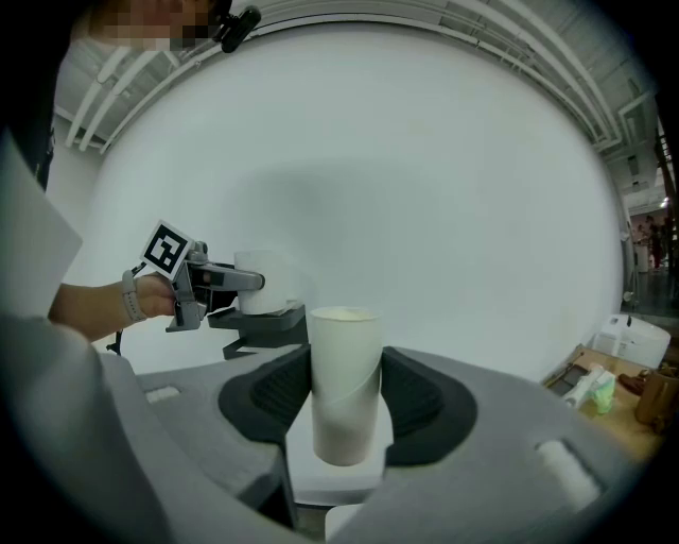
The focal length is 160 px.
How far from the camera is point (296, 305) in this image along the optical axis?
315 millimetres

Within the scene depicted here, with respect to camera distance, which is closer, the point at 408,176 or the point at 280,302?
the point at 280,302

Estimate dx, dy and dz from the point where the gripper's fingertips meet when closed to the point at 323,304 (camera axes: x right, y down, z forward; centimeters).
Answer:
(-3.2, 2.7, 23.5)

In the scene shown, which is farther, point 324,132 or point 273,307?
point 324,132

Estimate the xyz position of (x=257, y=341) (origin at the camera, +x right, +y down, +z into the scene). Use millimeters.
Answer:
(-180, 159, 304)

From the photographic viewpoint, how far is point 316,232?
0.349 metres

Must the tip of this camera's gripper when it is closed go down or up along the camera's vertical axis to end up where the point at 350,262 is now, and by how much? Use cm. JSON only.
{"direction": "up", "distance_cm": 6.3}

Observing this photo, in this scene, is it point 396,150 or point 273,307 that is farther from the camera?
point 396,150

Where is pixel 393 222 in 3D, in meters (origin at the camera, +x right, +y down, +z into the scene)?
(0.118, -0.102, 0.346)

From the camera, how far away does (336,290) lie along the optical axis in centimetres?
34.3

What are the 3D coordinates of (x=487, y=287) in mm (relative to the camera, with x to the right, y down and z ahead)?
(385, 52, 332)

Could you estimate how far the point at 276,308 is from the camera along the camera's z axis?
26.3 cm

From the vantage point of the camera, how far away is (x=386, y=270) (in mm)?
343

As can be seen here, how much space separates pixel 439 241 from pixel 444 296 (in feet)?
0.428

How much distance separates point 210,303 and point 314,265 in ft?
0.710

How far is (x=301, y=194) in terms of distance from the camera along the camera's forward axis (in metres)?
0.354

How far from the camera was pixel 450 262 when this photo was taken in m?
0.336

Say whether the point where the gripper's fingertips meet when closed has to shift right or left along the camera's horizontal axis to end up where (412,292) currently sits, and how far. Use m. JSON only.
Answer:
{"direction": "right", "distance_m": 0.167}

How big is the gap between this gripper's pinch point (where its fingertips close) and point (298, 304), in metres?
0.234

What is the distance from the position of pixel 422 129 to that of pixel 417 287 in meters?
0.457

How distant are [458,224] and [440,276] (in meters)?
0.141

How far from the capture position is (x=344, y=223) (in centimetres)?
34.9

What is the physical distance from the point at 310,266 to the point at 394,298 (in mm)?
198

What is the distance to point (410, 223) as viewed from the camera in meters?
0.344

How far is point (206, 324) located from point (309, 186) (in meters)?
0.451
